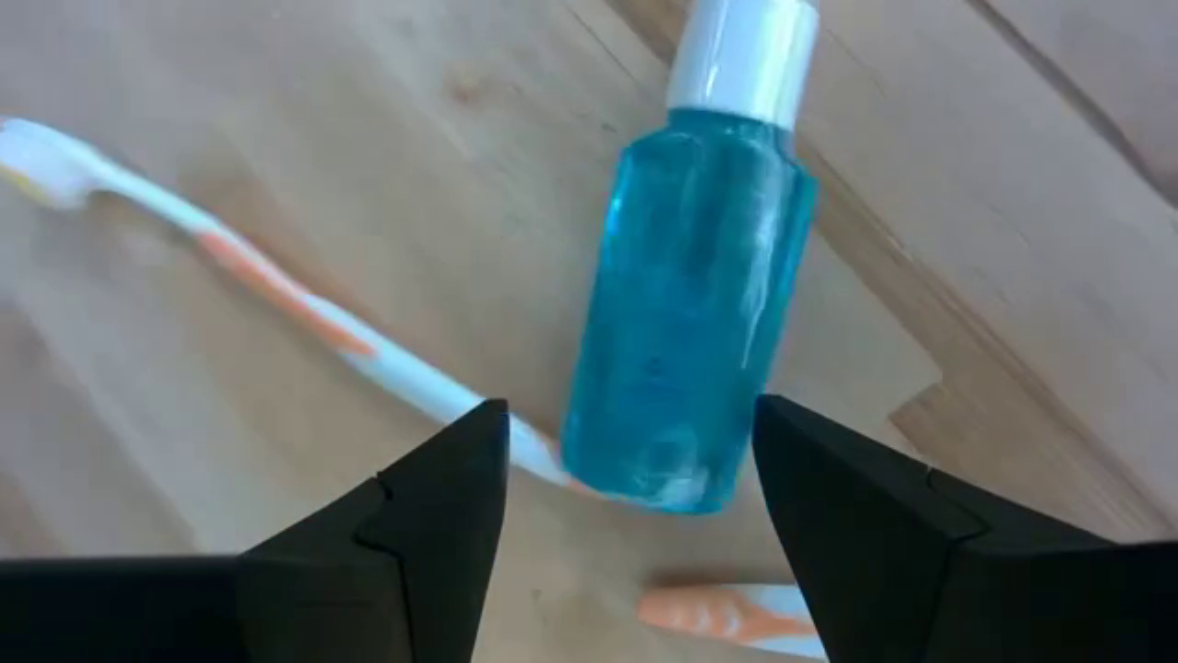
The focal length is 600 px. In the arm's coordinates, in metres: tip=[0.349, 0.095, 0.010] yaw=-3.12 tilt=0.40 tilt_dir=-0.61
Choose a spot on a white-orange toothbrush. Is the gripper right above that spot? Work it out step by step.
White-orange toothbrush: pixel (295, 304)
Spot straight below the gripper: (643, 426)
Gap right in the image ≈ -0.089 m
Gap up in the image ≈ 0.018 m
Image right, in the arm's axes = (cos(yaw), sin(yaw)) = (cos(-3.12), sin(-3.12)) = (-1.000, -0.022)
Image up, in the arm's axes = (-sin(yaw), cos(yaw)) = (0.022, -1.000)
Move = gap right · image right + gap up · image up = -0.089 · (-1.000, -0.022) + 0.018 · (0.022, -1.000) = (0.089, -0.016) m
Goal = tip + move = (0.349, 0.095) + (0.089, -0.016) = (0.438, 0.079) m
Length of the move = √(0.089² + (-0.016)²) = 0.090 m
Lined up (within 0.02 m)? 0.090 ≥ 0.02, so no
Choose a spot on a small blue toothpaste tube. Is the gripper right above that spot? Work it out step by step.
Small blue toothpaste tube: pixel (685, 293)
Spot straight below the gripper: (643, 426)
Gap right in the image ≈ 0.008 m
Gap up in the image ≈ 0.025 m
Image right, in the arm's axes = (cos(yaw), sin(yaw)) = (cos(-3.12), sin(-3.12)) = (-1.000, -0.022)
Image up, in the arm's axes = (-sin(yaw), cos(yaw)) = (0.022, -1.000)
Move = gap right · image right + gap up · image up = 0.008 · (-1.000, -0.022) + 0.025 · (0.022, -1.000) = (-0.007, -0.025) m
Goal = tip + move = (0.349, 0.095) + (-0.007, -0.025) = (0.342, 0.070) m
Length of the move = √((-0.007)² + (-0.025)²) = 0.026 m
Lined up (within 0.02 m)? 0.026 ≥ 0.02, so no
